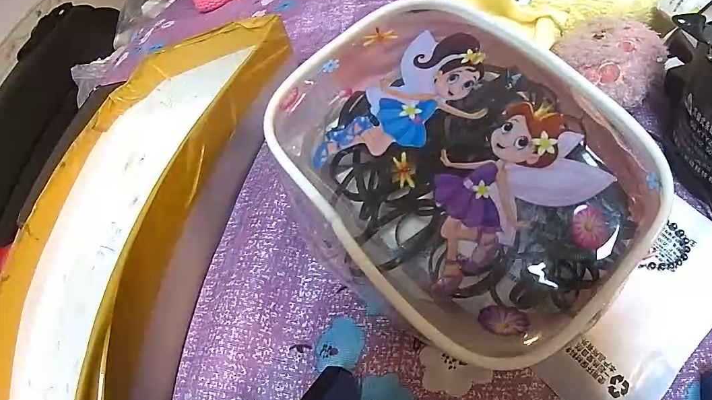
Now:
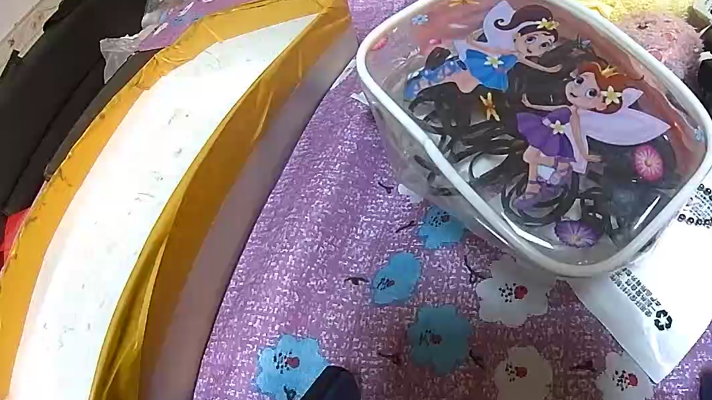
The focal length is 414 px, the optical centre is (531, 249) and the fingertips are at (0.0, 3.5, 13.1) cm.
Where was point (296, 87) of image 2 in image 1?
[232, 134]
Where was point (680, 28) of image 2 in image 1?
[641, 36]
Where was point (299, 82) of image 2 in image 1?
[234, 128]
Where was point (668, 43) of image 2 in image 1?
[626, 54]
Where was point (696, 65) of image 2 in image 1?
[660, 76]
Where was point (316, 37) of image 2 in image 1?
[251, 75]
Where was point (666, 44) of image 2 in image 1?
[624, 56]
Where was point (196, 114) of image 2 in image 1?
[150, 157]
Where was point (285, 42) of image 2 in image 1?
[221, 83]
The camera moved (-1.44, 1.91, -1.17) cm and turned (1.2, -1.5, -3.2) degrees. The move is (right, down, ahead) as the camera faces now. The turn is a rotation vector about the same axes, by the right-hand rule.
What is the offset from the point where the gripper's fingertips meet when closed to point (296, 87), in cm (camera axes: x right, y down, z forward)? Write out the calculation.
Match in image 1: (232, 134)
Lens distortion: large, but it has little effect on this depth
Corrected for the turn = (232, 134) rotated by (-1.2, 1.5, 3.2) degrees = (256, 129)
Disparity in y = 129 − 87 = 42 px
Pixels from centre = 129 − 249 = -120 px
Depth = (focal length × move down − pixels from centre × move ahead) / disparity = (414 × 1.91 − (-120) × (-1.17)) / 42 = (790.74 − 140.4) / 42 = 650.34 / 42 = 15.5 cm
Right of the camera ≈ -10.6 cm
Down from the camera ≈ -7.3 cm
From the fingertips = (right, down, depth) − fingertips = (-10.6, -7.3, 15.5) − (0.0, 3.5, 13.1) = (-10.6, -10.8, 2.4) cm
Would closing now pinch that exact spot? no
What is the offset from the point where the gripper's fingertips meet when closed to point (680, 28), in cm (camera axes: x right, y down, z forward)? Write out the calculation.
Match in image 1: (641, 36)
Lens distortion: too large to triangulate
Depth ≈ 15.4 cm
Right of the camera ≈ 6.5 cm
Down from the camera ≈ -9.7 cm
From the fingertips = (right, down, depth) − fingertips = (6.5, -9.7, 15.4) − (0.0, 3.5, 13.1) = (6.5, -13.2, 2.3) cm
Would closing now pinch that exact spot? no
